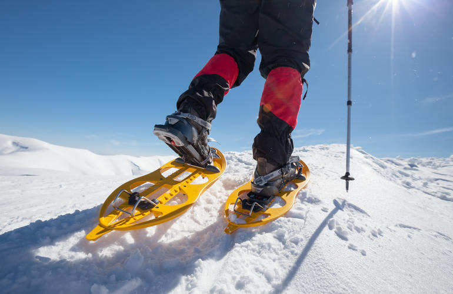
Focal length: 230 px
How far off is the black hiking boot at pixel (187, 137) from whoever took this picture?
A) 142.4 centimeters B) 677.8 centimeters C) 310.7 centimeters D) 65.3 centimeters
D
How wide is the black hiking boot at pixel (187, 137) from the gripper's point of view?
A) 12.7 centimeters B) 19.3 centimeters
A
How far away does the snowshoe strap at pixel (195, 119) sit from the point where this was shot?
A) 66.3 centimeters B) 152.7 centimeters C) 43.7 centimeters D) 100.6 centimeters
A
Checking: how far is the snowshoe strap at pixel (195, 119) from the black hiking boot at pixel (187, 137)?
A) 2.9 centimeters B) 5.9 centimeters
B
